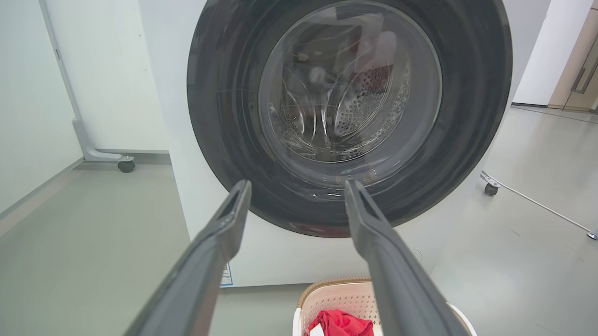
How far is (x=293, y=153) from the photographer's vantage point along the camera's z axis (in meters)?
0.44

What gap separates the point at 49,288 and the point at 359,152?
83.4 centimetres

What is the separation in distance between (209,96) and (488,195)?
1242mm

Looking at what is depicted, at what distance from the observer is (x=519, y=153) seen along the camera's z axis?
59.93 inches

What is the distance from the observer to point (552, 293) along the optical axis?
2.042 feet

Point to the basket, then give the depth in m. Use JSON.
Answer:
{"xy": [335, 298], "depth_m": 0.485}

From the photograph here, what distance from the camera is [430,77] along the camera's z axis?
1.254 feet

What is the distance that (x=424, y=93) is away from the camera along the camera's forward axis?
40.2 cm

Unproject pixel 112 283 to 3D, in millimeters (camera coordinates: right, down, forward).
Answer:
(-487, 302, 580)

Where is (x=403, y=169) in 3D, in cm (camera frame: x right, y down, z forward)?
(19.3, 0.3, 44.0)

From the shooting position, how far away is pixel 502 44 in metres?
0.33

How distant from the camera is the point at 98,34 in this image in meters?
0.89

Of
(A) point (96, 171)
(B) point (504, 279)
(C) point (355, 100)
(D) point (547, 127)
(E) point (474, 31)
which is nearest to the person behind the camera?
(E) point (474, 31)

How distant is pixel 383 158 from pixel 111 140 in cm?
123.0

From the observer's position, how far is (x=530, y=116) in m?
2.52

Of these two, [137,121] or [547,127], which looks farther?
[547,127]

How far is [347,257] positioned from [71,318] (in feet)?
2.15

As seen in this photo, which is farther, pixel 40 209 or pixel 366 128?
pixel 40 209
